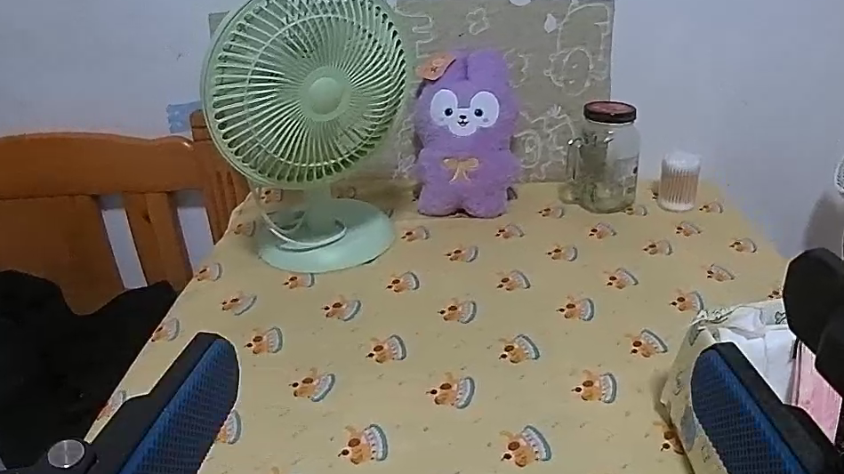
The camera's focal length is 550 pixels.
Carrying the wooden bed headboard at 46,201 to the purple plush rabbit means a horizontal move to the right in the frame.
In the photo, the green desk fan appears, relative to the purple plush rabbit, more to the left.
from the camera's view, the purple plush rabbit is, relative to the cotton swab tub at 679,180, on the left.
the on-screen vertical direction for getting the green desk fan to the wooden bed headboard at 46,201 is down
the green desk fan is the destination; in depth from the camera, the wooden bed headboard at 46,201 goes closer
